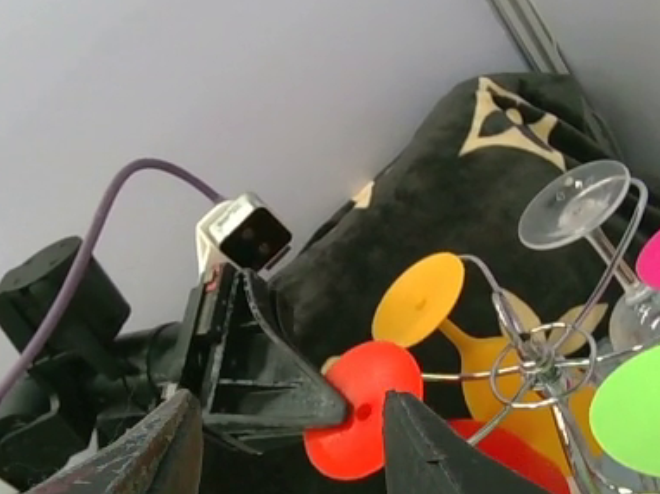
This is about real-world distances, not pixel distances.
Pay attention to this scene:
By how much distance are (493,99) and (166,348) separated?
1.626 ft

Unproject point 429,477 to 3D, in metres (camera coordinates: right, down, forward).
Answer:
(0.014, 0.033, 0.095)

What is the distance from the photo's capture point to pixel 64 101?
0.738 meters

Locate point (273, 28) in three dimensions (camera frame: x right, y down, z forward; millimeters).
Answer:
(-64, -244, 783)

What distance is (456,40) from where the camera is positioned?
2.785 feet

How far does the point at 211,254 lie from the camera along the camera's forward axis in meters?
0.426

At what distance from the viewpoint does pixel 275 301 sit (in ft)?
1.391

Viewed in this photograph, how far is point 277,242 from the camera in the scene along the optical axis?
45.1 centimetres

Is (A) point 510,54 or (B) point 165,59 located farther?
(A) point 510,54

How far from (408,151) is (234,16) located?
0.798 feet

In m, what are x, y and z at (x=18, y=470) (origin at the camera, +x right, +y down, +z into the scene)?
(-0.210, 0.150, 0.435)

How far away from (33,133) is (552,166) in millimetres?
551

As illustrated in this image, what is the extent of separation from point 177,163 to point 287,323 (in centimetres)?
41.7

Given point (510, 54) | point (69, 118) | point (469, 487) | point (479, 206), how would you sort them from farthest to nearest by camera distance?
point (510, 54) → point (69, 118) → point (479, 206) → point (469, 487)

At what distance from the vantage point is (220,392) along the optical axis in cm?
37.3

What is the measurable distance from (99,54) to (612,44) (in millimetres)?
556

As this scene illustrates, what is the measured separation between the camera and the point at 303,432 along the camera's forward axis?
354 mm

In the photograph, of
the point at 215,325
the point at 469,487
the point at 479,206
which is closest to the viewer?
the point at 469,487

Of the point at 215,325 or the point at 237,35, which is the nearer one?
the point at 215,325

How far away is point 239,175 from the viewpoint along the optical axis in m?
0.815

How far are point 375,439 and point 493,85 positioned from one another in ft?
1.793

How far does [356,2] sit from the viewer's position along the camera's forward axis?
2.634ft

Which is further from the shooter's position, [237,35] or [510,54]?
[510,54]
